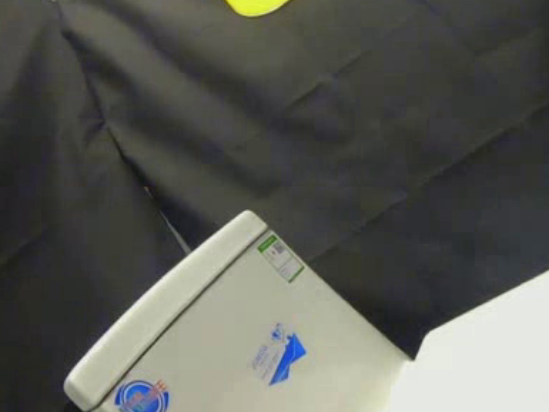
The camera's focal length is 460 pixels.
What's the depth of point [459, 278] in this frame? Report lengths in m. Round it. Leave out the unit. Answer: 1.15
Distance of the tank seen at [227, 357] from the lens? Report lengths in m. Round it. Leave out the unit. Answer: 0.50
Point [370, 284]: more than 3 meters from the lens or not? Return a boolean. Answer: False
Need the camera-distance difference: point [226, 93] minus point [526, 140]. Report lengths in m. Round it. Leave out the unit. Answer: 0.30
